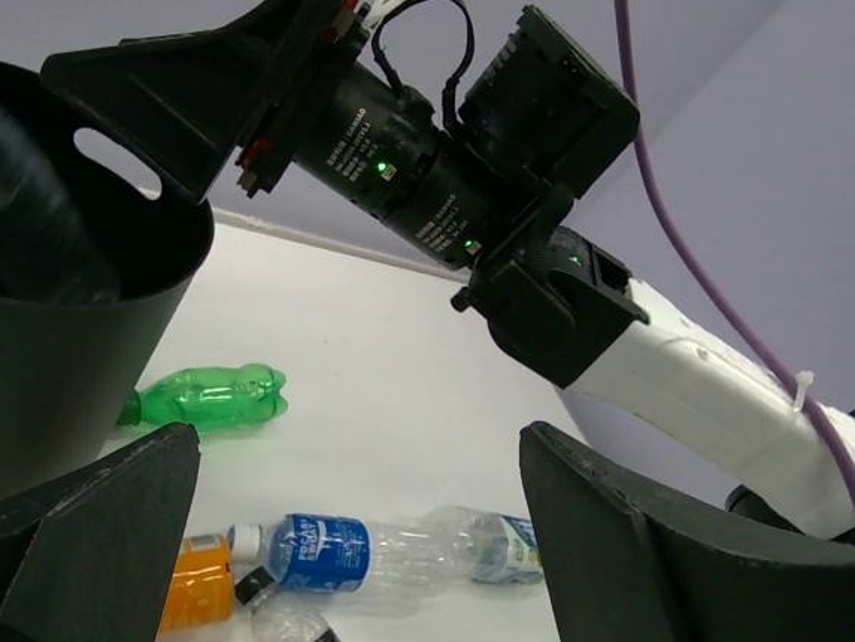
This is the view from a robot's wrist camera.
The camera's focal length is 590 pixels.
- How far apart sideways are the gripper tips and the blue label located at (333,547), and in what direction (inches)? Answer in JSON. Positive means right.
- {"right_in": -1.3}
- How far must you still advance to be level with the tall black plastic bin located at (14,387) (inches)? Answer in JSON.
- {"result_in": 3.7}
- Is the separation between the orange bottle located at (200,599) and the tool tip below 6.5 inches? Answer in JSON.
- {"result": false}
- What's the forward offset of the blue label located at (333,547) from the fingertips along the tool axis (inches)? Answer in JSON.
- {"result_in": 4.1}
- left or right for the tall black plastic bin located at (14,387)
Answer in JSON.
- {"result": "left"}
